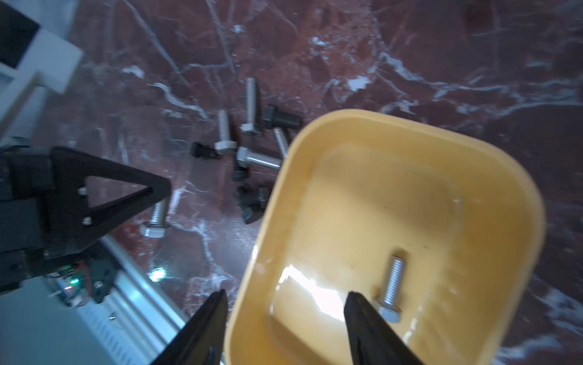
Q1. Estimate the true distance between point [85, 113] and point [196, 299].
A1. about 0.363 m

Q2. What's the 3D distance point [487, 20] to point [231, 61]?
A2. about 0.268 m

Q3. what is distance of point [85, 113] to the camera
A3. about 0.364 m

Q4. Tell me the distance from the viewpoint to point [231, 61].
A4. about 0.270 m

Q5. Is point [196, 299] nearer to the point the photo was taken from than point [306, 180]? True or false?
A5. false

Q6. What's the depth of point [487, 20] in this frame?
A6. about 0.185 m

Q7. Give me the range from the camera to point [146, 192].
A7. about 0.192 m

